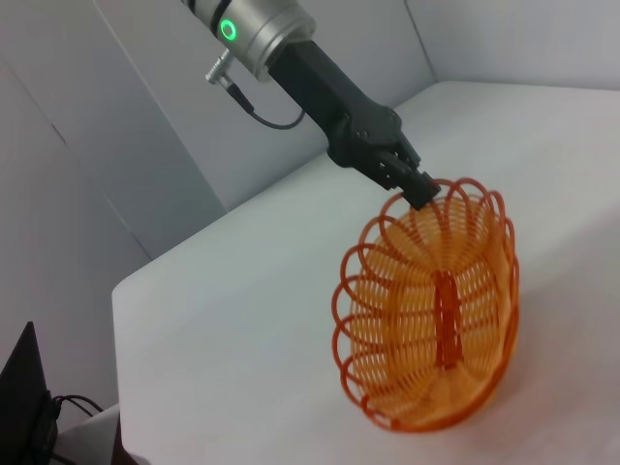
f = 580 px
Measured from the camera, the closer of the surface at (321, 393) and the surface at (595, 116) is the surface at (321, 393).
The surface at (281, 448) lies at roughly 42 centimeters from the camera.
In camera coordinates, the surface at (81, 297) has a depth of 121 centimeters.
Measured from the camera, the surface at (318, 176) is 87 centimeters away.
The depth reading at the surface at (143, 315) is 75 centimeters.
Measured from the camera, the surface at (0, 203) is 111 centimeters away.
